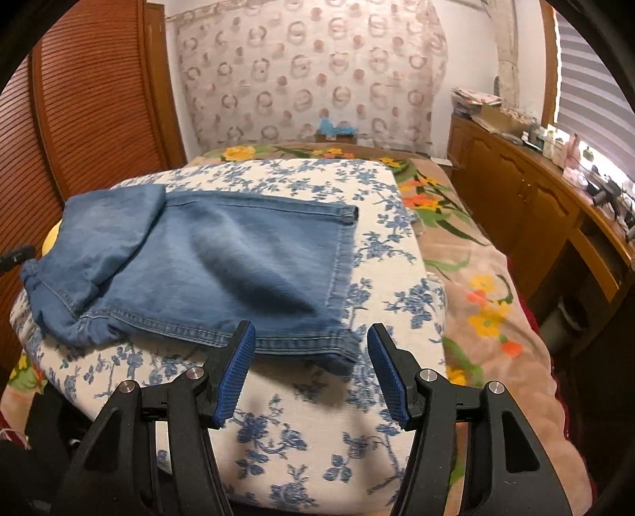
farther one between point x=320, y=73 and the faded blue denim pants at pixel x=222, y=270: point x=320, y=73
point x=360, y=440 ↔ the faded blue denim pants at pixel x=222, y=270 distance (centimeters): 18
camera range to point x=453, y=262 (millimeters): 580
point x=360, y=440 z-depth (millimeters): 120
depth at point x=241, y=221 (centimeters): 28
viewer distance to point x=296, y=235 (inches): 10
